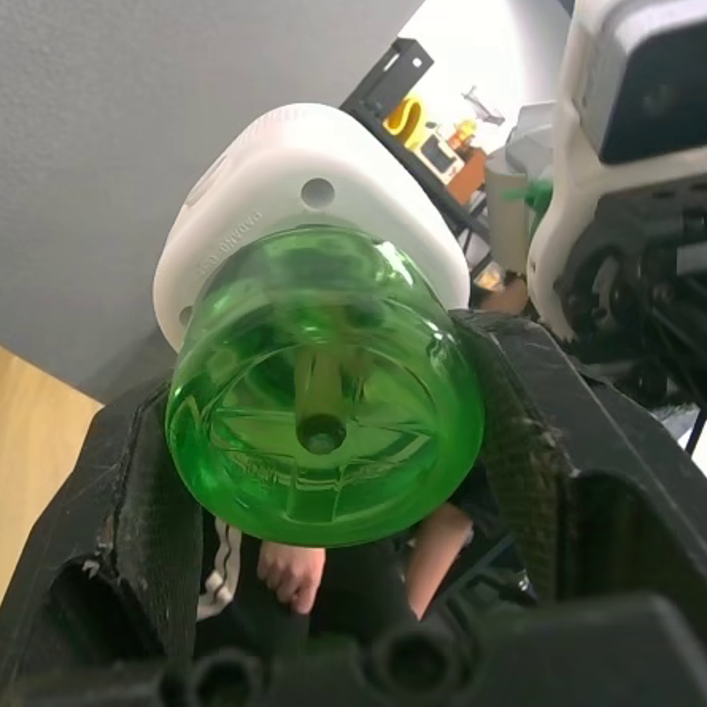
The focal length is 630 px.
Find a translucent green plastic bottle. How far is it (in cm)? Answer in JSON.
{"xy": [324, 404], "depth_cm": 8.5}
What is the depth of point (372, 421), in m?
0.086
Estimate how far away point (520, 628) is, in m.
0.054
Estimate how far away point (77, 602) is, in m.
0.063
